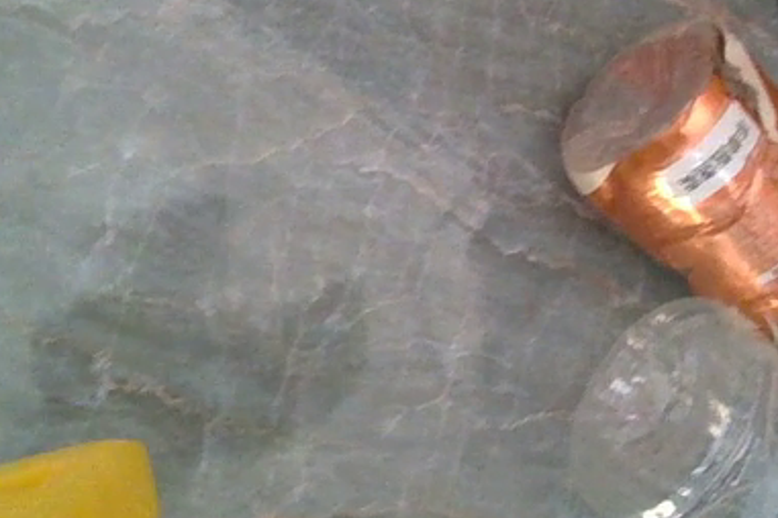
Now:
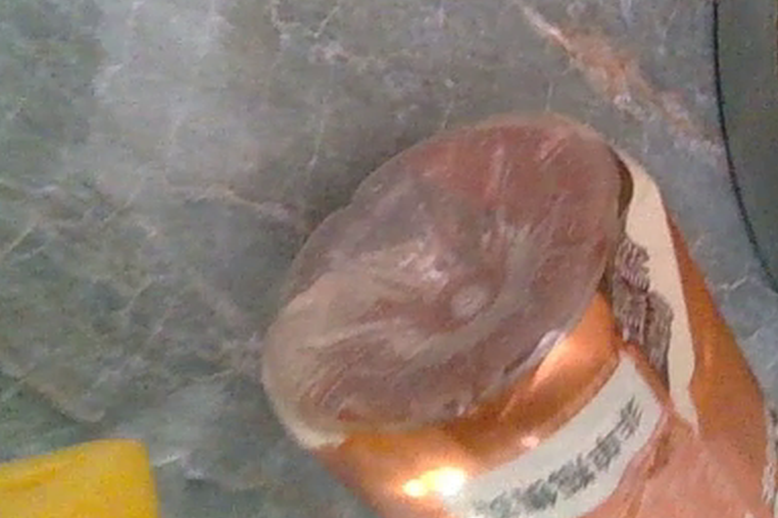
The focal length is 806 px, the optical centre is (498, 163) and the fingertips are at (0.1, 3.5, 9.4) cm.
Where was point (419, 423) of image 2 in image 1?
[644, 147]
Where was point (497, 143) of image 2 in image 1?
[654, 43]
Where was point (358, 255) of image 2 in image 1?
[597, 113]
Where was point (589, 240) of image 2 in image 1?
[705, 56]
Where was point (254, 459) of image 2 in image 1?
[559, 251]
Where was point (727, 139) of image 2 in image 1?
out of view
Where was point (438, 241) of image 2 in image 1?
[635, 94]
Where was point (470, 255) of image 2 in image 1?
[652, 91]
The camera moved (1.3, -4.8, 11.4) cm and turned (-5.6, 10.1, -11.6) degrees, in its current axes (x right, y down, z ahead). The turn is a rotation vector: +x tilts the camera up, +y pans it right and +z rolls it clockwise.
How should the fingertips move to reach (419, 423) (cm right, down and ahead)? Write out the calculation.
Same point in image 1: (644, 147)
Lens distortion: small
With the camera's turn undone = (644, 147) rotated by (5.6, -10.1, 11.6) degrees = (510, 84)
Parallax in y = 84 - 423 = -339 px
Pixels from centre = 84 - 163 = -79 px
Depth = (focal length * move down - pixels from centre * move ahead) / parallax = (806 * (-4.8) - (-79) * 11.4) / (-339) = (-3868.8 - (-900.6)) / (-339) = -2968.2 / (-339) = 8.8 cm
Right of the camera = (x - centre x) * depth / focal length = (419 - 498) * 8.8 / 806 = -0.9 cm
Down from the camera = (y - centre y) * depth / focal length = (423 - 163) * 8.8 / 806 = 2.8 cm
Offset = (right, down, depth) - fingertips = (-0.9, 2.8, 8.8) - (0.1, 3.5, 9.4) = (-1.0, -0.7, -0.6) cm
Would the fingertips close on that exact spot? yes
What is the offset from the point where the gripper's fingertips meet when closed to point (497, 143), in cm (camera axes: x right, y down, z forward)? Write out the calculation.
Same point in image 1: (654, 43)
Lens distortion: small
With the camera's turn undone = (654, 43) rotated by (5.6, -10.1, 11.6) degrees = (541, -16)
Parallax in y = -16 - 143 = -159 px
Pixels from centre = -16 - 163 = -179 px
Depth = (focal length * move down - pixels from centre * move ahead) / parallax = (806 * (-4.8) - (-179) * 11.4) / (-159) = (-3868.8 - (-2040.6)) / (-159) = -1828.2 / (-159) = 11.5 cm
Right of the camera = (x - centre x) * depth / focal length = (497 - 498) * 11.5 / 806 = 0.0 cm
Down from the camera = (y - centre y) * depth / focal length = (143 - 163) * 11.5 / 806 = -0.3 cm
Offset = (right, down, depth) - fingertips = (0.0, -0.3, 11.5) - (0.1, 3.5, 9.4) = (-0.1, -3.8, 2.1) cm
Would the fingertips close on that exact spot? no
